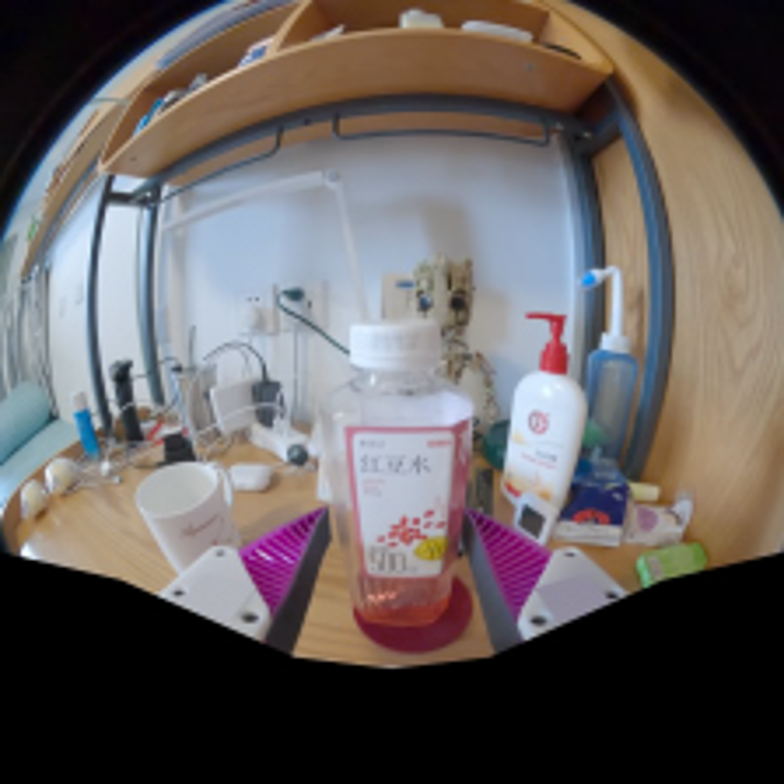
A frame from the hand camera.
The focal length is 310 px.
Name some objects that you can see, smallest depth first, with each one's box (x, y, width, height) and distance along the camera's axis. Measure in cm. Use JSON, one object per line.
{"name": "white power adapter", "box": [161, 546, 112, 94], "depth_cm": 7.0}
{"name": "clear plastic bottle", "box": [318, 318, 154, 308], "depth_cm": 11.7}
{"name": "red round coaster", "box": [354, 578, 118, 73], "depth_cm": 15.7}
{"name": "white mug", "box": [136, 462, 106, 112], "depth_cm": 20.3}
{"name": "white pump bottle", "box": [500, 312, 88, 196], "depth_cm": 23.7}
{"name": "blue squeeze bottle", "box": [581, 266, 56, 196], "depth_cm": 26.5}
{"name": "white computer mouse", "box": [231, 462, 42, 28], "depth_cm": 32.5}
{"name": "white power adapter", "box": [238, 301, 28, 35], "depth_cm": 47.9}

